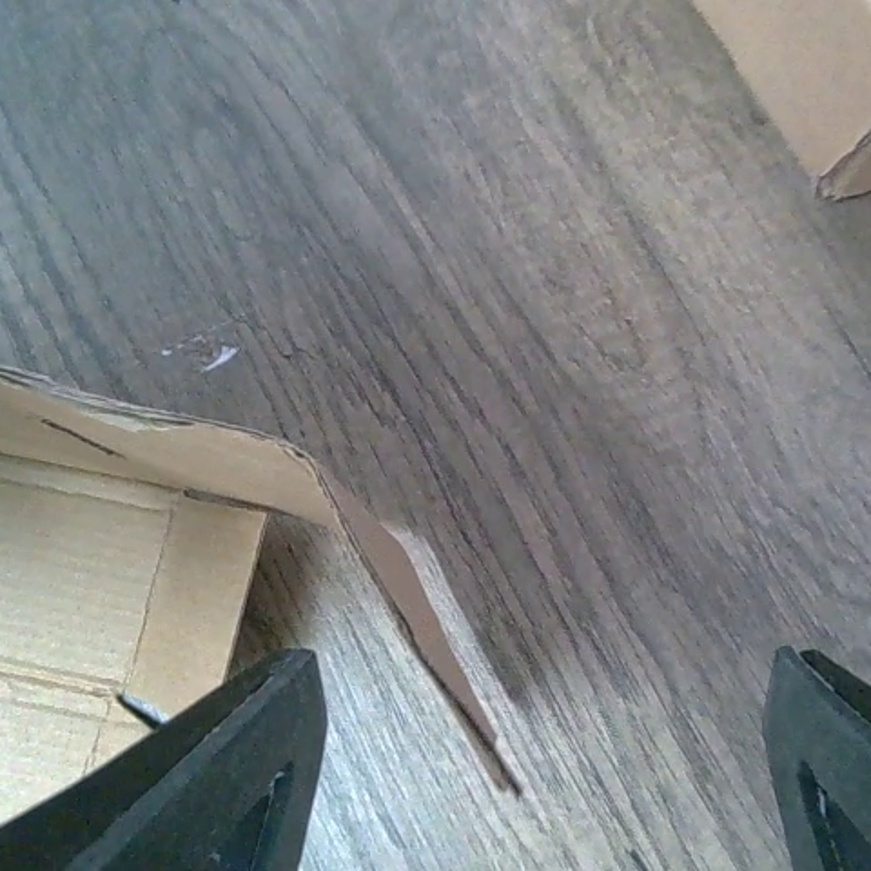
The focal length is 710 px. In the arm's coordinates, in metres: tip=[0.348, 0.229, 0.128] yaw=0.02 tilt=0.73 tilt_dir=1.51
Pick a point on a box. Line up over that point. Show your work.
Box: pixel (111, 518)
Going straight down, the gripper lands at: (513, 667)
Error right in the image ≈ -0.116 m
Error up in the image ≈ 0.039 m
Image right, in the arm's axes = (cos(yaw), sin(yaw)) = (cos(0.02), sin(0.02)) = (1.000, 0.020)
Image up, in the arm's axes = (-sin(yaw), cos(yaw)) = (-0.020, 1.000)
Move = error right × image right + error up × image up = -0.116 × (1.000, 0.020) + 0.039 × (-0.020, 1.000) = (-0.117, 0.037) m
New position = tip + move = (0.348, 0.229) + (-0.117, 0.037) = (0.231, 0.266) m
Length of the move = √((-0.117)² + 0.037²) = 0.123 m
Lined up already (within 0.02 m)? 0.123 ≥ 0.02, so no
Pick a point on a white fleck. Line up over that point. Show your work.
White fleck: pixel (229, 352)
Going straight down, the gripper lands at: (513, 667)
Error right in the image ≈ -0.091 m
Error up in the image ≈ 0.094 m
Image right, in the arm's axes = (cos(yaw), sin(yaw)) = (cos(0.02), sin(0.02)) = (1.000, 0.020)
Image up, in the arm's axes = (-sin(yaw), cos(yaw)) = (-0.020, 1.000)
Move = error right × image right + error up × image up = -0.091 × (1.000, 0.020) + 0.094 × (-0.020, 1.000) = (-0.093, 0.092) m
New position = tip + move = (0.348, 0.229) + (-0.093, 0.092) = (0.255, 0.321) m
Length of the move = √((-0.093)² + 0.092²) = 0.131 m
Lined up already (within 0.02 m)? 0.131 ≥ 0.02, so no
